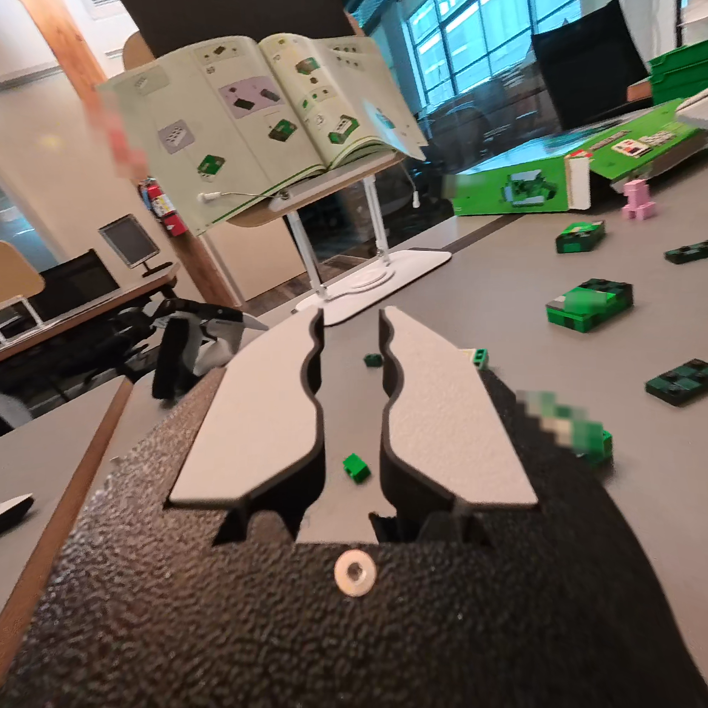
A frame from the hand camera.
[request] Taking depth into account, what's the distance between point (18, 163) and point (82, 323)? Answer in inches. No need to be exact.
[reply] 96 inches
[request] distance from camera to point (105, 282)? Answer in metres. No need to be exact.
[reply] Point (105, 282) sits about 2.31 metres away.
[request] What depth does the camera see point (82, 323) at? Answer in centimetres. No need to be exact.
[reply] It's roughly 149 centimetres from the lens.
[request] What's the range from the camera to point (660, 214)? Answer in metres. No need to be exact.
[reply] Roughly 0.37 metres.
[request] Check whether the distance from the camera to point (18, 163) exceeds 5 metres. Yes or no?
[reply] No.
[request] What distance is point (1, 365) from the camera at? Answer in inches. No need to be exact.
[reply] Roughly 58 inches from the viewpoint.
